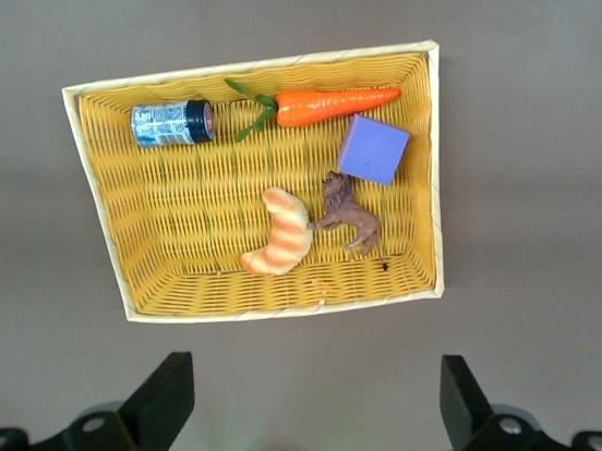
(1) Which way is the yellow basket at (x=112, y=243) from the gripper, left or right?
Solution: left
